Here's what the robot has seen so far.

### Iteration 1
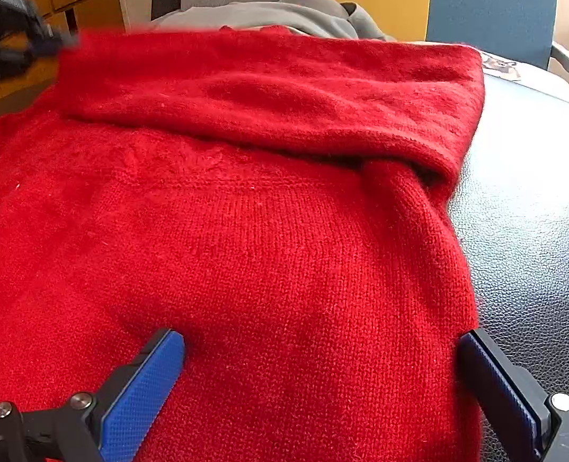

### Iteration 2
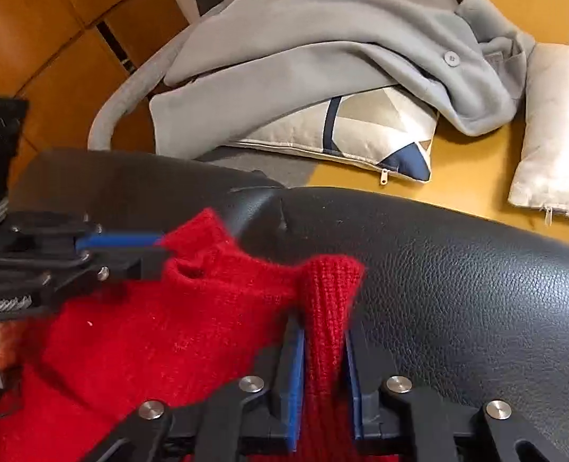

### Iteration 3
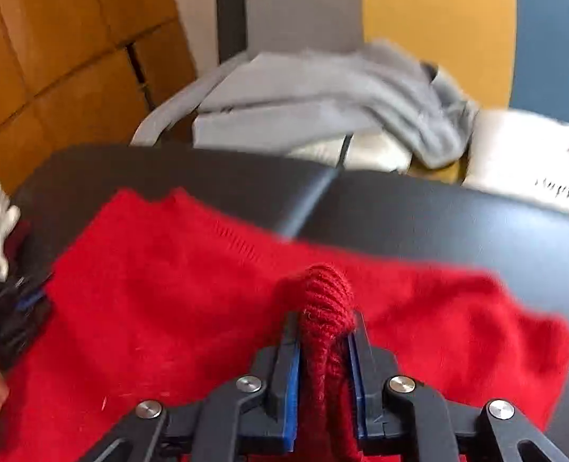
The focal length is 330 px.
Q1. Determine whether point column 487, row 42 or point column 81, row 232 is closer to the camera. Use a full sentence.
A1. When point column 487, row 42 and point column 81, row 232 are compared by distance to the camera, the closer is point column 81, row 232.

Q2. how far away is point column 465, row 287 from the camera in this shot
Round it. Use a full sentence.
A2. The distance from the camera to point column 465, row 287 is 20 cm.

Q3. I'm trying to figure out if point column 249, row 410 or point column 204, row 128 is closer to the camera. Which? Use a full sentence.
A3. Out of point column 249, row 410 and point column 204, row 128, closest to the camera is point column 249, row 410.

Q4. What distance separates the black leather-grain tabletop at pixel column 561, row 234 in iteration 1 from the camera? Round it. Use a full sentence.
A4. The range from the camera to the black leather-grain tabletop at pixel column 561, row 234 in iteration 1 is 14 cm.

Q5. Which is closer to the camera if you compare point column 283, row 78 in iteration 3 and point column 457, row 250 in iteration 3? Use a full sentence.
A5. Looking at point column 283, row 78 in iteration 3 and point column 457, row 250 in iteration 3, the camera sits closer to point column 457, row 250 in iteration 3.

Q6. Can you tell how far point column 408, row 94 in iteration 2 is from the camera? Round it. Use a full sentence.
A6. From the lens, point column 408, row 94 in iteration 2 is about 37 cm away.

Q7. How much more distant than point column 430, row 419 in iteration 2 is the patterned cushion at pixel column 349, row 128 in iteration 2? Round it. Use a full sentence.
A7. The range offset of the patterned cushion at pixel column 349, row 128 in iteration 2 beyond point column 430, row 419 in iteration 2 is 32 cm.

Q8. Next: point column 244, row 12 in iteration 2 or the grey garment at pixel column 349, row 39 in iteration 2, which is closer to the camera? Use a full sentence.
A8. Between point column 244, row 12 in iteration 2 and the grey garment at pixel column 349, row 39 in iteration 2, the one closer to the camera is the grey garment at pixel column 349, row 39 in iteration 2.

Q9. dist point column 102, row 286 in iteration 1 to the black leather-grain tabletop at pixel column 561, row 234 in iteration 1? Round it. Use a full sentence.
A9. Going straight from point column 102, row 286 in iteration 1 to the black leather-grain tabletop at pixel column 561, row 234 in iteration 1 covers 25 cm.

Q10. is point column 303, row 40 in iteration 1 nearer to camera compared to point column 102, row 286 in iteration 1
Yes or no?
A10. No

